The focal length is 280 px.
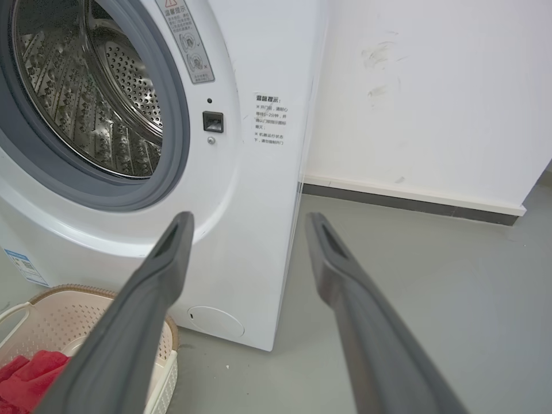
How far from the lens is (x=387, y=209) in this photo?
1.015 meters

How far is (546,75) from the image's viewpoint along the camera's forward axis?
715mm

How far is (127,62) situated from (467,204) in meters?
1.090

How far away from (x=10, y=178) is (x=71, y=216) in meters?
0.122

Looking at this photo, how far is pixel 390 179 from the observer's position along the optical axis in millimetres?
964

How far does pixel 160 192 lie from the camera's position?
14.99 inches

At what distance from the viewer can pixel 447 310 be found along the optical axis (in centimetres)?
71.2

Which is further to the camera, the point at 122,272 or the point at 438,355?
the point at 438,355

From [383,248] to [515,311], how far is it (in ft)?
1.077

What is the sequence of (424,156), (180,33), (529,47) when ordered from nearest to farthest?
(180,33)
(529,47)
(424,156)

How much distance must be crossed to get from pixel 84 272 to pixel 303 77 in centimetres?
55.4

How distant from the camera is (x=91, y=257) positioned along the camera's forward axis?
487mm

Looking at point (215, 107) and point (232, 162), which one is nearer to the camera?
point (215, 107)

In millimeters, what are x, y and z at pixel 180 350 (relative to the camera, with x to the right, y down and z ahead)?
(-200, 303, 574)

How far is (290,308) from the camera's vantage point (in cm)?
67.9

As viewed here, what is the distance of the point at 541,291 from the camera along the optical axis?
2.529 ft

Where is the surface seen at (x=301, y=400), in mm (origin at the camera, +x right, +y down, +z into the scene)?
(47, 362, 530)

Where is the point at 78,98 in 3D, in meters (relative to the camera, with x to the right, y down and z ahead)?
(-0.471, -0.261, 0.614)

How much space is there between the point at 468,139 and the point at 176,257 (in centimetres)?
97.3

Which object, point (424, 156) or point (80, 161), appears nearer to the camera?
point (80, 161)

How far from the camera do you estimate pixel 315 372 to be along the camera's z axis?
1.879 feet

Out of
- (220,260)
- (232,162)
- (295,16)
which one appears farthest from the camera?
(220,260)

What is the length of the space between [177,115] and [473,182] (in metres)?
0.941
